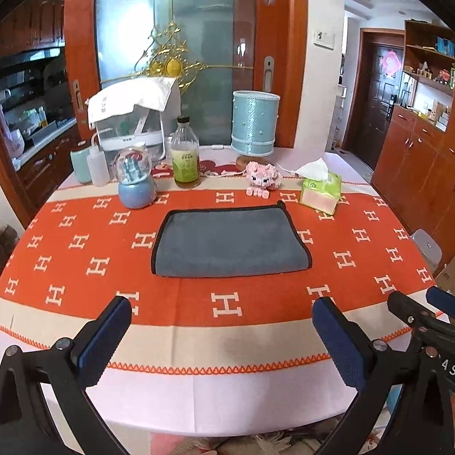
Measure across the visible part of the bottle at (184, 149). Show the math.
Physical span ≈ 7.4 cm
Edges: (169, 150), (199, 149)
Apparent span = √((199 - 169)² + (150 - 149)²) = 30 px
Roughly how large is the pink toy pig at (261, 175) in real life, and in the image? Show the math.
Physical span ≈ 8.9 cm
Edges: (261, 197), (262, 163)
Apparent span = √((262 - 261)² + (197 - 163)²) = 34 px
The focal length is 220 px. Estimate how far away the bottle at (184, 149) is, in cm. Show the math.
Distance from the camera = focal length × physical span / apparent span = 220 × 7.4 / 30 = 54.3 cm
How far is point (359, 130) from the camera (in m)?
2.48
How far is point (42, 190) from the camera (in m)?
1.19
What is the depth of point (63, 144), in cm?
138.9
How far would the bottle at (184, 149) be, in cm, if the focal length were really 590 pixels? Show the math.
Distance from the camera = focal length × physical span / apparent span = 590 × 7.4 / 30 = 145.5 cm
